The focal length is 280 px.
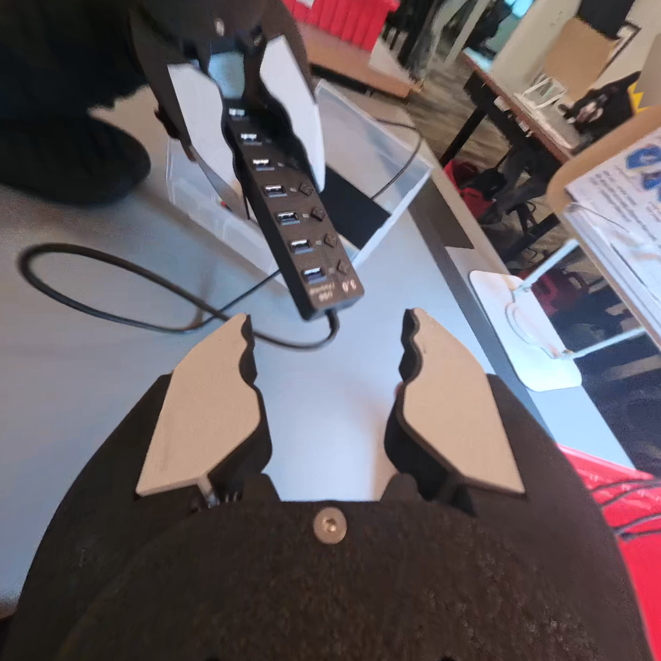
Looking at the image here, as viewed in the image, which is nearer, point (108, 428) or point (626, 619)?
point (626, 619)

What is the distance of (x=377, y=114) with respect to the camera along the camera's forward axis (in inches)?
27.41

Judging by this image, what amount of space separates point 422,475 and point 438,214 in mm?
603

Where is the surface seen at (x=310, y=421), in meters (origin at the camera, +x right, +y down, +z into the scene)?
(-0.020, 0.088, 0.267)

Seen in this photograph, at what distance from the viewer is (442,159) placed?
7.723 feet

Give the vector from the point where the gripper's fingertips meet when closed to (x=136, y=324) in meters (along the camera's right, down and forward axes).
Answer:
(-0.172, 0.003, 0.103)

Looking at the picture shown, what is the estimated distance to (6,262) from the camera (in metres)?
0.235

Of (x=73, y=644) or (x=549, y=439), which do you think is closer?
(x=73, y=644)

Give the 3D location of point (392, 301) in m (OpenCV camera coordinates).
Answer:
(0.088, -0.042, 0.392)

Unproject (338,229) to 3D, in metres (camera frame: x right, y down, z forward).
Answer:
(0.010, -0.120, 0.327)

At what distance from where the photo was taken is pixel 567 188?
1.271 feet

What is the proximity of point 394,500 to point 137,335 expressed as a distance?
0.265 meters

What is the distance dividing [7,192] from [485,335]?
59.3 cm

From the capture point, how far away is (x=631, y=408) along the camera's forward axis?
151.0 centimetres

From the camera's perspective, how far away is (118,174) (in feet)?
0.974

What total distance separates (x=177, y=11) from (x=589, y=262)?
10.847 ft

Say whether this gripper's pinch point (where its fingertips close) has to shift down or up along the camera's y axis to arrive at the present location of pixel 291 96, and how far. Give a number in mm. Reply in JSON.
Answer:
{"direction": "up", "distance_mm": 154}

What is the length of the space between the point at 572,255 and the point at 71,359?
232.4 cm

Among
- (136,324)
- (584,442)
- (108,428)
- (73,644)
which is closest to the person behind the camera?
(73,644)

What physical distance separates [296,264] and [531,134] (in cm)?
204.3

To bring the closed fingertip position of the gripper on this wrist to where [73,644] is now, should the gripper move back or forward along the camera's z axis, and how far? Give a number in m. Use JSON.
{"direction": "back", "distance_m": 0.106}

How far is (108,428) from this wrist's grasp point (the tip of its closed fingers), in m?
0.195

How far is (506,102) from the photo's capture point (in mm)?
1521

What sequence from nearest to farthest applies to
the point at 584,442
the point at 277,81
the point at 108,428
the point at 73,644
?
the point at 73,644, the point at 277,81, the point at 108,428, the point at 584,442

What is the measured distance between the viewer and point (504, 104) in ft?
5.529

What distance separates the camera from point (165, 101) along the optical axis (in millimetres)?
171

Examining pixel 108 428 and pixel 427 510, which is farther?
pixel 108 428
